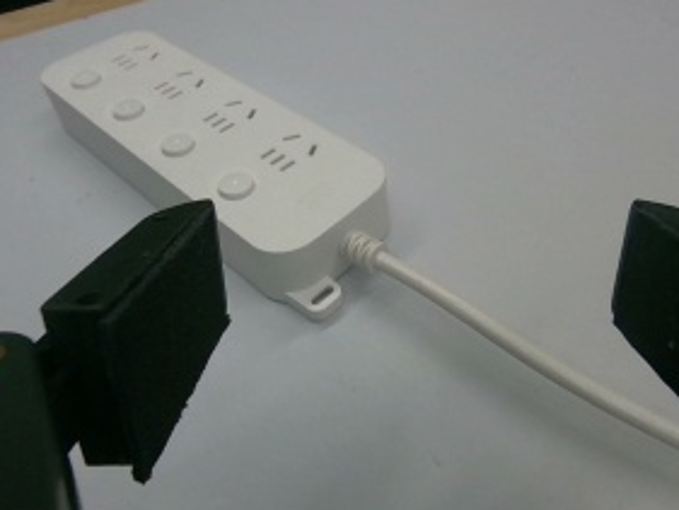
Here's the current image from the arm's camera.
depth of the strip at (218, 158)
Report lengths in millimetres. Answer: 237 mm
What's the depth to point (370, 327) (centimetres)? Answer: 21.0 cm
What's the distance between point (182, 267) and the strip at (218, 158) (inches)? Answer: 6.1 in
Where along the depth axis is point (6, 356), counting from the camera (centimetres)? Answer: 7.1 cm
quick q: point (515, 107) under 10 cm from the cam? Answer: no
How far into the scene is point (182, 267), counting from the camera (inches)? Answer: 3.6 in
